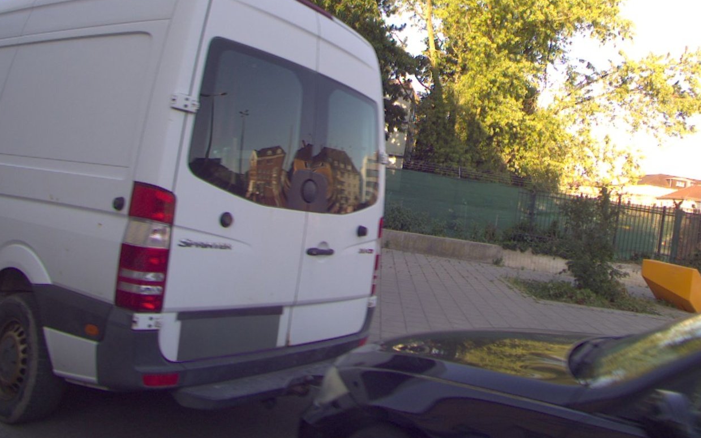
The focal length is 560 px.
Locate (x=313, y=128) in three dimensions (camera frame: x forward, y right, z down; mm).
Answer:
(3330, -214, -516)

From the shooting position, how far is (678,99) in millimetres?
27693

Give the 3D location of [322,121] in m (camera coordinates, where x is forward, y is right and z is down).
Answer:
(3.46, -0.17, -0.57)

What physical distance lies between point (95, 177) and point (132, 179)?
0.95 ft

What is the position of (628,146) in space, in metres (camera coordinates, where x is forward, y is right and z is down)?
(29.21, 15.34, -3.85)

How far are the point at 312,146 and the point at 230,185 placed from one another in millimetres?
551

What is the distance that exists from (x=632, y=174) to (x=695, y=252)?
584 inches

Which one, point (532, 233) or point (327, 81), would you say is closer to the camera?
point (327, 81)

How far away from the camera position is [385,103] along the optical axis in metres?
4.13

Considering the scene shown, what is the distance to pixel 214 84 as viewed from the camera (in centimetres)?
291

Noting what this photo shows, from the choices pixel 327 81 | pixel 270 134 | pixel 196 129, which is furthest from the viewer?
pixel 270 134

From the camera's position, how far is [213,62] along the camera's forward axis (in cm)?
290

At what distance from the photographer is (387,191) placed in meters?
4.10

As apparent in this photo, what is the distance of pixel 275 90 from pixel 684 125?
3097cm

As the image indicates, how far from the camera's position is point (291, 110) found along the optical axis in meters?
4.67

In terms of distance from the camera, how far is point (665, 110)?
2680 centimetres

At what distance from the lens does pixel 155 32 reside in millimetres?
2941

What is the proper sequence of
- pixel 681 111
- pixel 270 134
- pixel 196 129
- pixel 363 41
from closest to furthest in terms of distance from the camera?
pixel 196 129
pixel 363 41
pixel 270 134
pixel 681 111

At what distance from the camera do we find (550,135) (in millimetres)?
28167

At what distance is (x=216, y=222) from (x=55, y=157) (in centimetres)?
110

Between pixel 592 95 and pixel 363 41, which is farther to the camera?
pixel 592 95

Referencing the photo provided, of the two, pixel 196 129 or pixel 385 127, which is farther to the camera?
pixel 385 127

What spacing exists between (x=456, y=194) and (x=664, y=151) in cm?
1893
